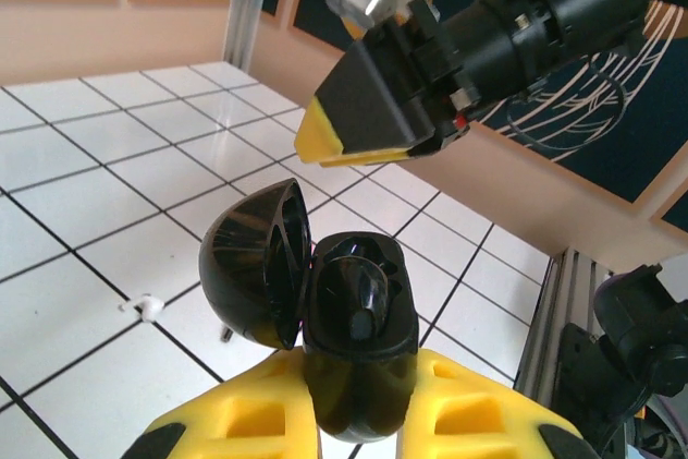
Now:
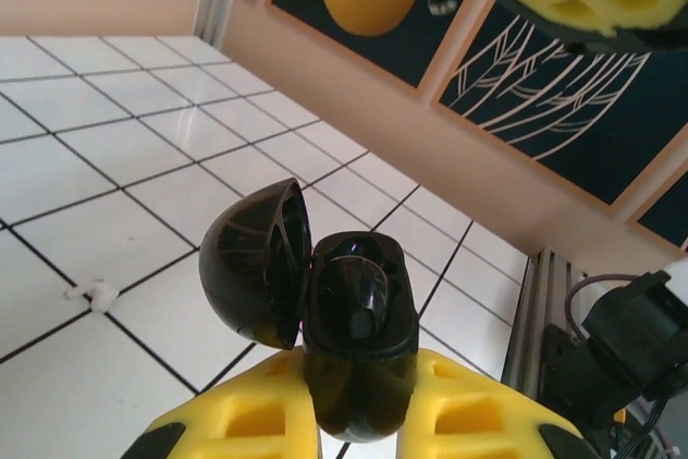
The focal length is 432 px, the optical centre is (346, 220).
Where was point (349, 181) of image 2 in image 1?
[371, 191]
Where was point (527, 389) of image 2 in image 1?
[543, 388]
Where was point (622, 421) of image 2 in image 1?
[641, 417]
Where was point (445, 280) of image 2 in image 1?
[463, 283]
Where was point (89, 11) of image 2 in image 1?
[130, 49]
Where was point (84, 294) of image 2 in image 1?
[135, 307]
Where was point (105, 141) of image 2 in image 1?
[147, 169]
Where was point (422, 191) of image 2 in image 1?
[443, 197]
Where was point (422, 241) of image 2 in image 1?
[442, 246]
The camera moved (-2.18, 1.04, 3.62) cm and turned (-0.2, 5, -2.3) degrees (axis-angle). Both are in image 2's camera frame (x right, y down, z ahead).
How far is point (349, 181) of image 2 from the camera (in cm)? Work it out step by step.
In image 1: (371, 191)
Lens distortion: small
Corrected for the turn = (371, 191) rotated by (0.2, -5, 2.3) degrees = (334, 190)
Shift in x = 334 − 349 = -15 px
Pixels from centre = 334 − 346 = -12 px
Depth = (focal length × move right − pixels from centre × move ahead) / shift = (432 × (-2.18) − (-12) × 3.62) / (-15) = (-941.76 − (-43.44)) / (-15) = -898.32 / (-15) = 59.9 cm
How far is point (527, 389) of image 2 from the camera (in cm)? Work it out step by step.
In image 1: (543, 388)
Lens distortion: small
Corrected for the turn = (543, 388) rotated by (0.2, -5, 2.3) degrees = (492, 387)
Shift in x = 492 − 527 = -35 px
Pixels from centre = 492 − 346 = 146 px
Depth = (focal length × move right − pixels from centre × move ahead) / shift = (432 × (-2.18) − 146 × 3.62) / (-35) = (-941.76 − 528.52) / (-35) = -1470.28 / (-35) = 42.0 cm
